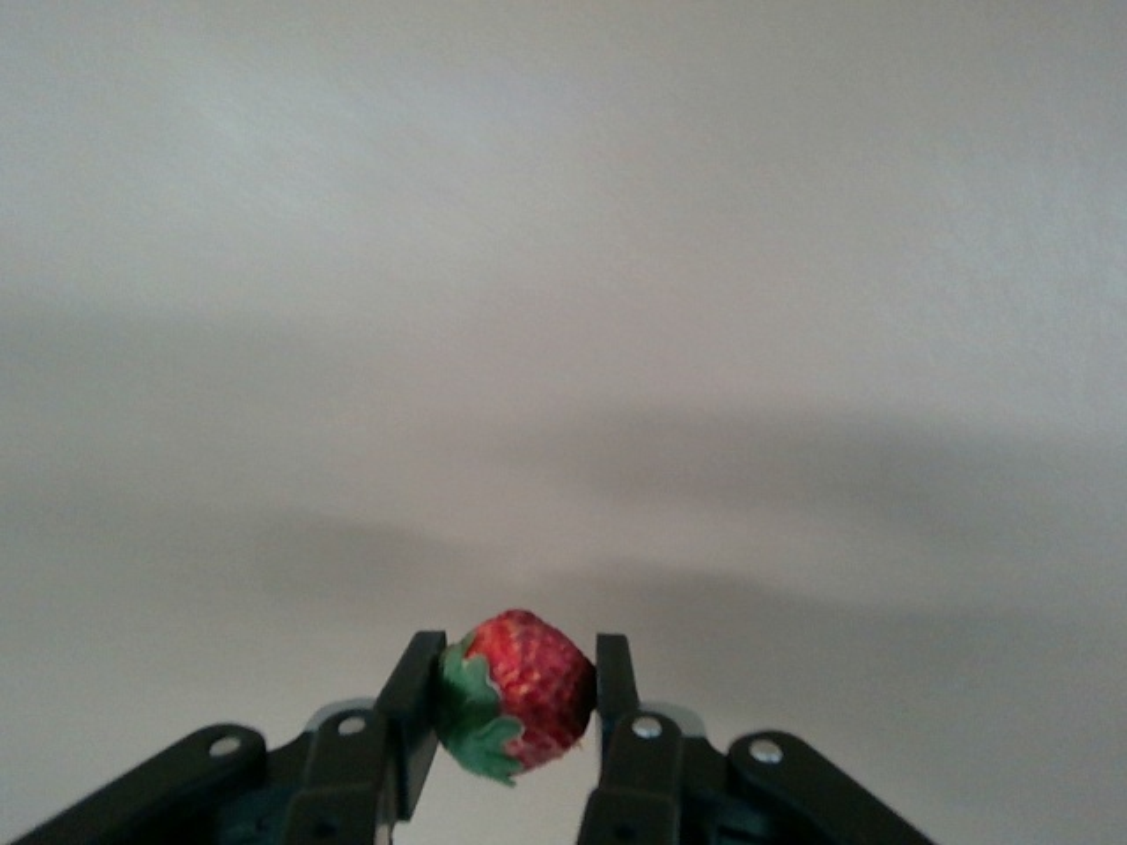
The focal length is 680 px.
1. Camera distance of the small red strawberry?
around 0.133 m
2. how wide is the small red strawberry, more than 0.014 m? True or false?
true
